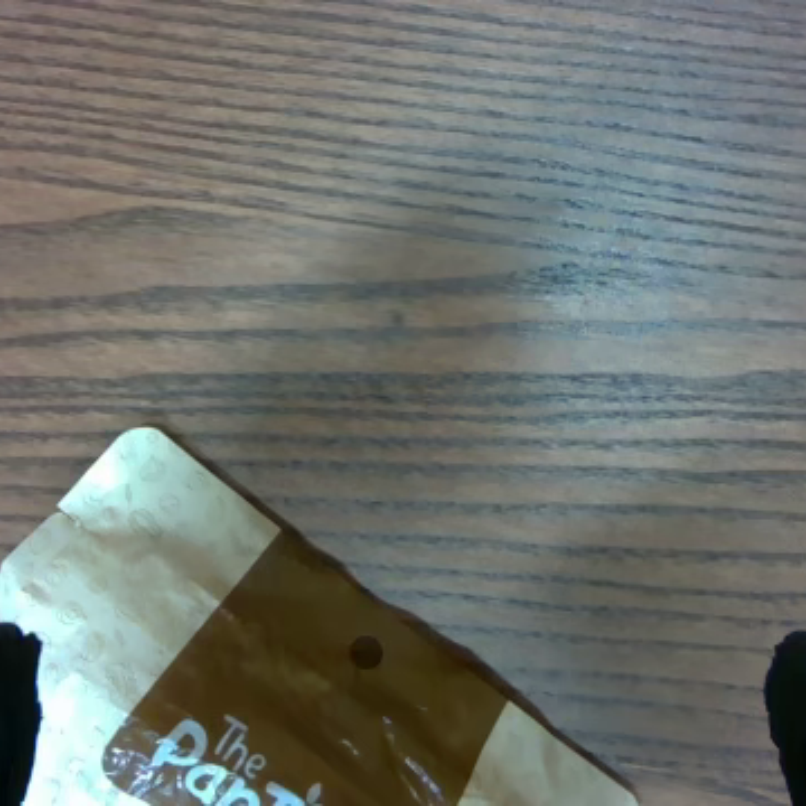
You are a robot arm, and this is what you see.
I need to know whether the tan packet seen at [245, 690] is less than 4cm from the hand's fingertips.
No
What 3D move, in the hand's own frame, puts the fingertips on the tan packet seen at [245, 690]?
3.8cm to the left, then 5.2cm down, then 4.5cm forward
